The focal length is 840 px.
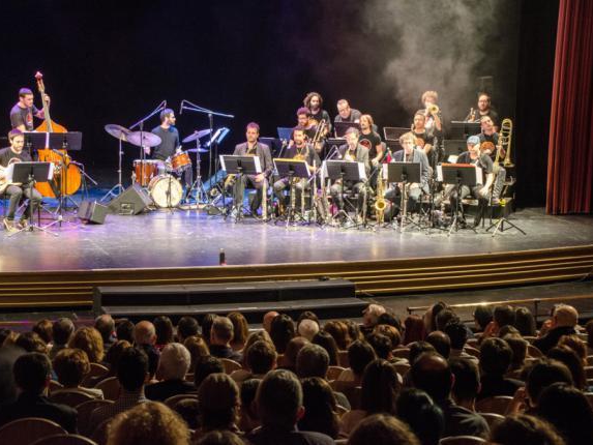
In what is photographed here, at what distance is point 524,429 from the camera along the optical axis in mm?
2405

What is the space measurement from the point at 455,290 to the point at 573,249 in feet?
6.03

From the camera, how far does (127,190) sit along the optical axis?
13282 millimetres

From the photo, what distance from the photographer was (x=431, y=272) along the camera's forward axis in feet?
32.9

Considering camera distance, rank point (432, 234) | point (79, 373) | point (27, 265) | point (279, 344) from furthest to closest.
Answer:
point (432, 234), point (27, 265), point (279, 344), point (79, 373)

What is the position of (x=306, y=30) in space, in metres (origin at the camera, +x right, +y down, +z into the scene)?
(0.21, -3.82, 16.74)

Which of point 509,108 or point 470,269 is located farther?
point 509,108

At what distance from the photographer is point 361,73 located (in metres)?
16.7

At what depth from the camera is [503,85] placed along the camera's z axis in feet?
49.1

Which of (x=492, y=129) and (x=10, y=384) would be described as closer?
(x=10, y=384)

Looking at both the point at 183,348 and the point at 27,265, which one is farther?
the point at 27,265

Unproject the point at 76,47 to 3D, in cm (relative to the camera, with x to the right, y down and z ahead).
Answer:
(-456, -363, 1730)

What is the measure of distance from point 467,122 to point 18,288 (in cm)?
750

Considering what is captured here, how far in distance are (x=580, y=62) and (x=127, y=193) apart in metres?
7.82

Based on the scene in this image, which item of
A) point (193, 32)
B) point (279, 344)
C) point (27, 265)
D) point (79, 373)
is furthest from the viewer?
point (193, 32)

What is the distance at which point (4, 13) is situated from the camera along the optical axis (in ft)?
54.2

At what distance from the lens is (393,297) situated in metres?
9.88

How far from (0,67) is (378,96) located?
24.7 feet

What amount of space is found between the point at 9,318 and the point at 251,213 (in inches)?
219

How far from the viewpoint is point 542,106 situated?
48.7 feet

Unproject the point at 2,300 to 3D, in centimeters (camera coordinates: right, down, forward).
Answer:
(-304, 81, 865)

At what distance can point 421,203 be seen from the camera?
1287 centimetres

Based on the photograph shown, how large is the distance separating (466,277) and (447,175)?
192 centimetres
